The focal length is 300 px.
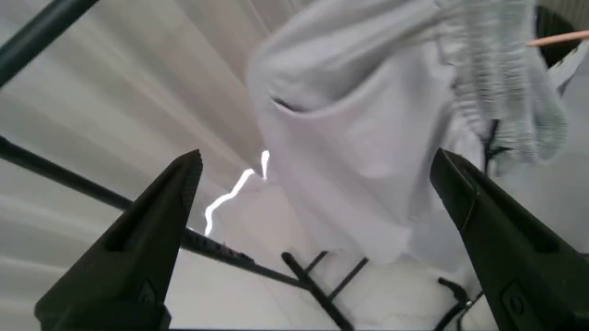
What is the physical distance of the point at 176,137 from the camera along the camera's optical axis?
1.240 meters

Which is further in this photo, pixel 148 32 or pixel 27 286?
pixel 27 286

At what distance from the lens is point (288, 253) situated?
1.290m

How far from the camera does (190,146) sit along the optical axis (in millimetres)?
1293

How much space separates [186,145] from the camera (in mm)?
1282

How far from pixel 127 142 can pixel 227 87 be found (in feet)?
1.463

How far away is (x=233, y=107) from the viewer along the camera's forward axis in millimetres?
1327

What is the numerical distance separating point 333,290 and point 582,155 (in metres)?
0.994

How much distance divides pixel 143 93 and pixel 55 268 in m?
0.812

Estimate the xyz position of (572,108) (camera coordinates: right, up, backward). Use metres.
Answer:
(1.025, 0.209, -1.090)

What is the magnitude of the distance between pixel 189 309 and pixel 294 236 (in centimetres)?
61.1

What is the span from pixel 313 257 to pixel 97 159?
91.8 centimetres

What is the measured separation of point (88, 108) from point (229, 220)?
80.3cm

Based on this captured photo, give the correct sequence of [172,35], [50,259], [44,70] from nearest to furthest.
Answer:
1. [44,70]
2. [172,35]
3. [50,259]

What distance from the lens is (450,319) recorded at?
0.945 metres

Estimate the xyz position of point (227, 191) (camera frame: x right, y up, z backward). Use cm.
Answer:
(-35.0, -13.9, -159.1)

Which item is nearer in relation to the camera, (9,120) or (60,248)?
(9,120)

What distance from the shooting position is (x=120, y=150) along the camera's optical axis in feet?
3.732

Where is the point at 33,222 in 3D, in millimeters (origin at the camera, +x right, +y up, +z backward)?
(-959, -212, -1080)

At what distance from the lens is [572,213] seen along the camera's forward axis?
0.954 m

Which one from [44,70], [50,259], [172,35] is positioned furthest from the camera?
[50,259]

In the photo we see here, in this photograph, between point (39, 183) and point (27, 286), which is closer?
point (39, 183)

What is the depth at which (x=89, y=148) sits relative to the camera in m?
1.064
